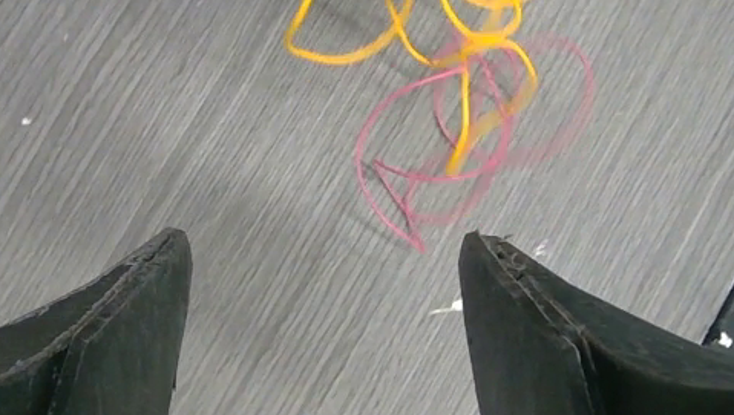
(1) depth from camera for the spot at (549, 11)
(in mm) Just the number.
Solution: 277
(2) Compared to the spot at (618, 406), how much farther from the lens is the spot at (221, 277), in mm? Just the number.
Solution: 190
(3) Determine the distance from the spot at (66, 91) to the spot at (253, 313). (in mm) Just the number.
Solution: 114
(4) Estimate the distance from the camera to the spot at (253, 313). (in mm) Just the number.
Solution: 264
